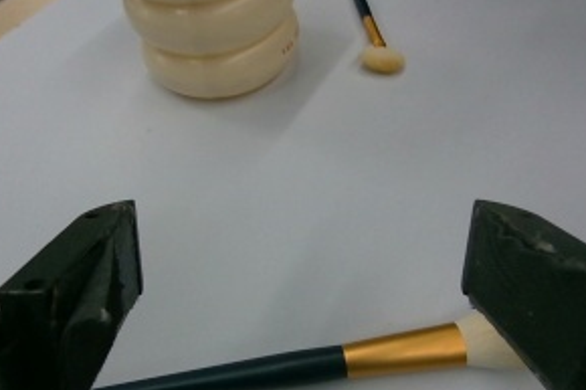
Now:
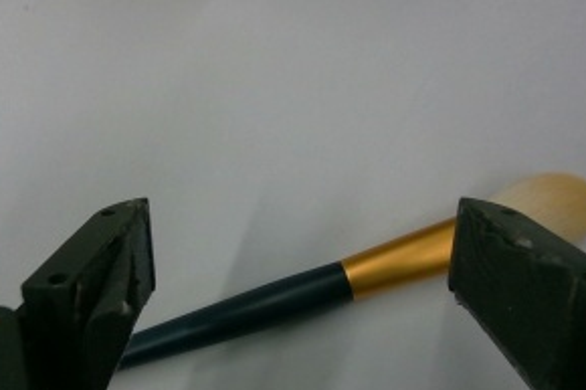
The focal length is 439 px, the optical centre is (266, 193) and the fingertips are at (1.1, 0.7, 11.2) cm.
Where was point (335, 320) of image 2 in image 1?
out of view
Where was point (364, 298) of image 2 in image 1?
[357, 378]
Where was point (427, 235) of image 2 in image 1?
[412, 336]
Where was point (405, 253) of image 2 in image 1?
[392, 347]
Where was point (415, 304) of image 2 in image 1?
out of view
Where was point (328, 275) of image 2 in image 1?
[328, 354]
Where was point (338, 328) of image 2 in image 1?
out of view
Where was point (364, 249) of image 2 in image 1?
[363, 340]
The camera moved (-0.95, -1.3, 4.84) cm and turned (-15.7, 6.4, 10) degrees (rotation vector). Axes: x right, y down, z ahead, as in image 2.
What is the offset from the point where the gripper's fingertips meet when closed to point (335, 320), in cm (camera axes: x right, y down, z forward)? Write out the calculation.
Same point in image 1: out of view, so can't triangulate
Depth ≈ 13.6 cm
Right of the camera = (x - centre x) * depth / focal length = (335 - 266) * 13.6 / 439 = 2.1 cm
Down from the camera = (y - centre y) * depth / focal length = (320 - 193) * 13.6 / 439 = 3.9 cm
Offset = (right, down, depth) - fingertips = (2.1, 3.9, 13.6) - (1.1, 0.7, 11.2) = (1.0, 3.2, 2.4) cm
Between the fingers? no
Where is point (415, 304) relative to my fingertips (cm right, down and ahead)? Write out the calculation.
Same point in image 1: out of view, so can't triangulate
Depth ≈ 13.5 cm
Right of the camera = (x - centre x) * depth / focal length = (415 - 266) * 13.5 / 439 = 4.6 cm
Down from the camera = (y - centre y) * depth / focal length = (304 - 193) * 13.5 / 439 = 3.4 cm
Offset = (right, down, depth) - fingertips = (4.6, 3.4, 13.5) - (1.1, 0.7, 11.2) = (3.5, 2.7, 2.3) cm
Between the fingers? no
